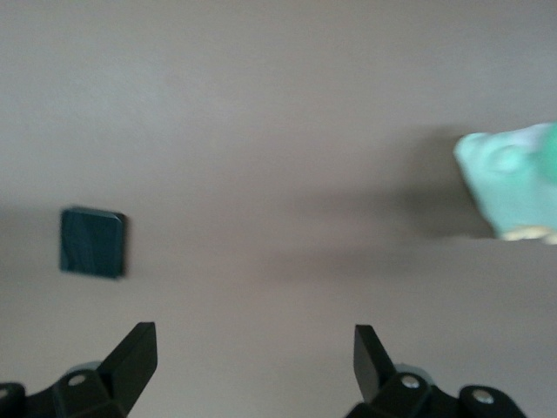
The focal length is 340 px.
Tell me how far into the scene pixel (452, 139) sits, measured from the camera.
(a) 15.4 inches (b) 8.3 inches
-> (a) 15.4 inches
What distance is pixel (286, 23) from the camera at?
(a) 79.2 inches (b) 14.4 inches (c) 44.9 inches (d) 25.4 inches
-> (b) 14.4 inches
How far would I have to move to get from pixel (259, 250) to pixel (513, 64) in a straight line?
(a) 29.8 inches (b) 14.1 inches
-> (b) 14.1 inches
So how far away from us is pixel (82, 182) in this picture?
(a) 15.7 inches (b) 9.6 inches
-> (a) 15.7 inches
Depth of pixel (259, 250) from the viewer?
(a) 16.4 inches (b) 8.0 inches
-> (a) 16.4 inches
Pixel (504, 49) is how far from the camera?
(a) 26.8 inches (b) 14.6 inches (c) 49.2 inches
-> (b) 14.6 inches
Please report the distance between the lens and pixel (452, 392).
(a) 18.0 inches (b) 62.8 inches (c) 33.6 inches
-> (a) 18.0 inches
